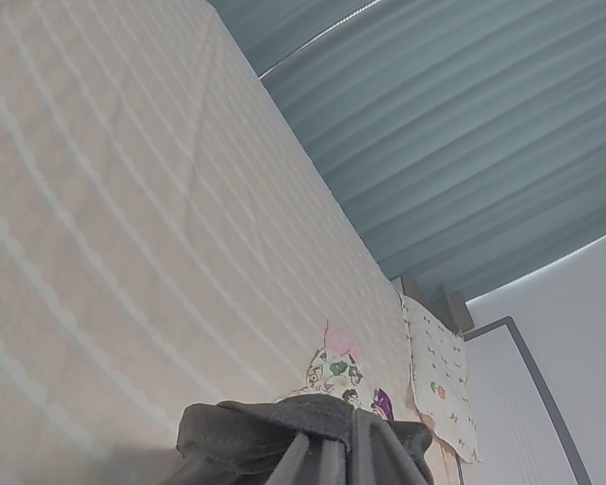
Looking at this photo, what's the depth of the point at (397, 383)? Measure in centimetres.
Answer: 99.7
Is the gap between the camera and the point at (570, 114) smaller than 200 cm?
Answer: yes
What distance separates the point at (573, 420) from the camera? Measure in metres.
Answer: 0.897
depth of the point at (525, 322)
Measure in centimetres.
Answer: 144.3
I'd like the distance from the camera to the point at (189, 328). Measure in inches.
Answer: 17.5
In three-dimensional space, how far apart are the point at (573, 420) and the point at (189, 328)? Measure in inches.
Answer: 52.4
